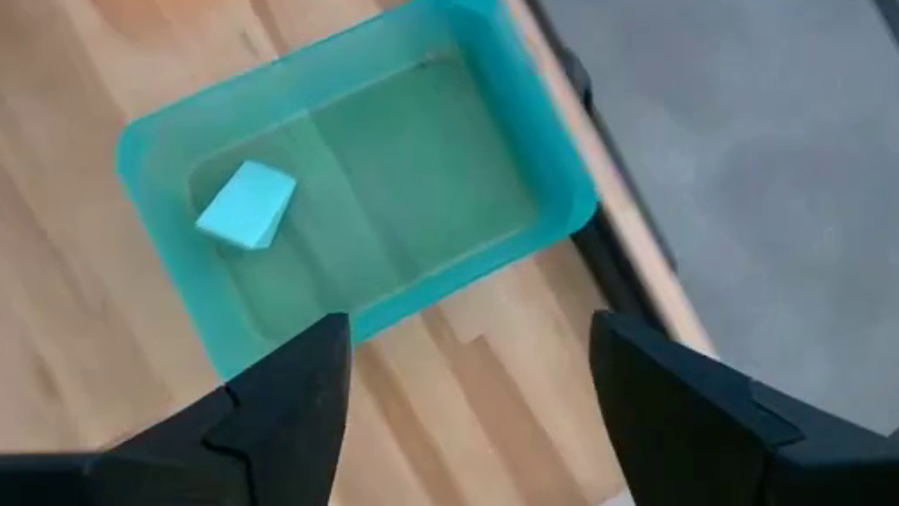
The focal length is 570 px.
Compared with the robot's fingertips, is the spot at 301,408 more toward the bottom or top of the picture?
The spot at 301,408 is nearer the bottom of the picture than the robot's fingertips.
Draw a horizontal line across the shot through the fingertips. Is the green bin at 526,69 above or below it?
The green bin at 526,69 appears above the fingertips in the shot.
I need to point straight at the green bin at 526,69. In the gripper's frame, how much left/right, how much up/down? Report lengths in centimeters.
The in-plane displacement from the gripper axis to the green bin at 526,69 amounts to 3.9 cm right and 3.6 cm up.
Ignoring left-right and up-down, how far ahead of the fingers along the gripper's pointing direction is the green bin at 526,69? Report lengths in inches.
The gripper's remaining advance to be level with the green bin at 526,69 is 7.3 in.
